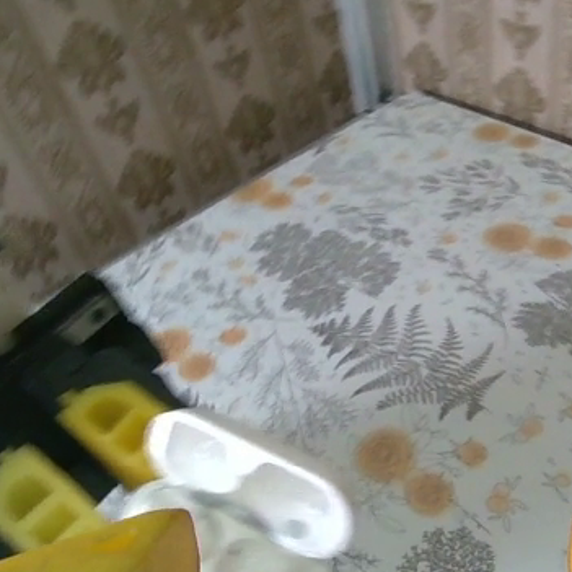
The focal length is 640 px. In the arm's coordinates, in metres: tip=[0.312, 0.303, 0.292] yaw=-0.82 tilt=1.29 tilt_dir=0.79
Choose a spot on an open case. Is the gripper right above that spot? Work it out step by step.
Open case: at (243, 532)
Spot straight below the gripper: below the image
Gap right in the image ≈ -0.042 m
Gap up in the image ≈ 0.033 m
Image right, in the arm's axes = (cos(yaw), sin(yaw)) = (cos(-0.82), sin(-0.82)) = (0.682, -0.731)
Image up, in the arm's axes = (-sin(yaw), cos(yaw)) = (0.731, 0.682)
Move = gap right × image right + gap up × image up = -0.042 × (0.682, -0.731) + 0.033 × (0.731, 0.682) = (-0.005, 0.053) m
Goal = tip + move = (0.312, 0.303) + (-0.005, 0.053) = (0.307, 0.356) m
Length of the move = √((-0.005)² + 0.053²) = 0.053 m
Lined up (within 0.02 m)? 0.053 ≥ 0.02, so no
